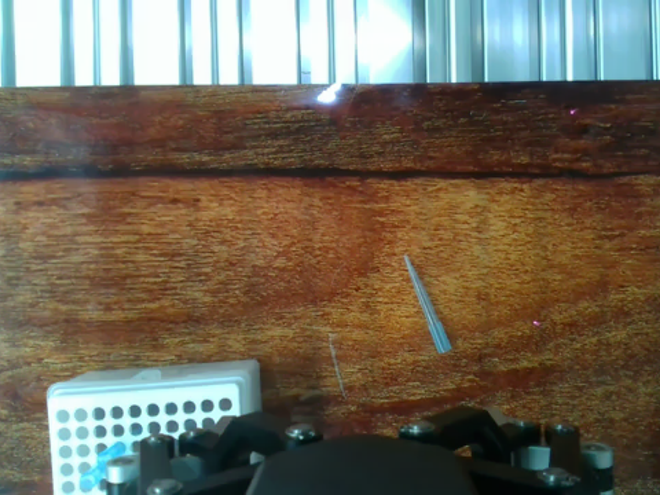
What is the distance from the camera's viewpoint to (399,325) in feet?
1.372

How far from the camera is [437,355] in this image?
1.370 ft

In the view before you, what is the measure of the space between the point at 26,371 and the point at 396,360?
0.805ft

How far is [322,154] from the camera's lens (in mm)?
419

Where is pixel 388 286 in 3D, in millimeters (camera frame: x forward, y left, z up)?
(418, -40, -27)

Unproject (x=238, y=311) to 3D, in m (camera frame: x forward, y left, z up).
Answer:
(0.423, 0.061, -0.043)

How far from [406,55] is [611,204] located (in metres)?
0.172

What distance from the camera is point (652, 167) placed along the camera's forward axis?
410 mm

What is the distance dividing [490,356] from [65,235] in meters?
0.295

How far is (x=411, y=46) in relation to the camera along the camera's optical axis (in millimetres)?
418

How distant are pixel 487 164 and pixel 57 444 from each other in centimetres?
31.6

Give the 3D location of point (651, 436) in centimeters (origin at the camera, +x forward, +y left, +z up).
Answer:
(41.1, -21.8, -12.8)

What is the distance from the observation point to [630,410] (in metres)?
0.412

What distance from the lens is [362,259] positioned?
0.419 metres

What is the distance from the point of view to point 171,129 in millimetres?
423

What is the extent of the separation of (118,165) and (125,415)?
0.163 metres

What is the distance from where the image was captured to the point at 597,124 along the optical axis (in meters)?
0.411

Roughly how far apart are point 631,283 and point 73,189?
1.246 feet
